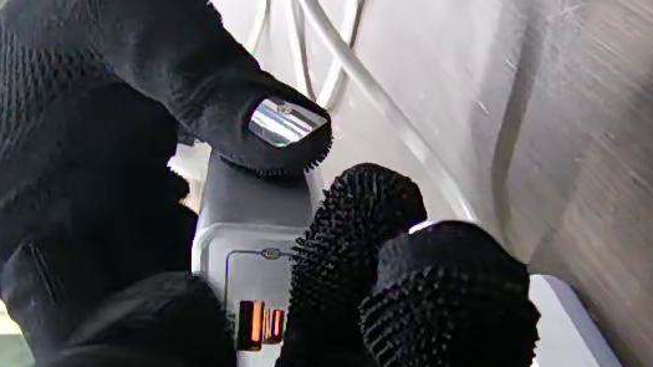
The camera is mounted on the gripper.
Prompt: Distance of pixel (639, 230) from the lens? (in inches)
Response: 6.2

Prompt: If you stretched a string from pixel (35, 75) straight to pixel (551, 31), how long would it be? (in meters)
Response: 0.139

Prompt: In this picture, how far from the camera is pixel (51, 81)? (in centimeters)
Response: 18.4

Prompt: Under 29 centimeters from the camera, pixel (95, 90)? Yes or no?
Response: yes

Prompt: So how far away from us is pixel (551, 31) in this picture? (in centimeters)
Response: 19.6

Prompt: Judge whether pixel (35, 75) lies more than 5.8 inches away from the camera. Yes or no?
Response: yes

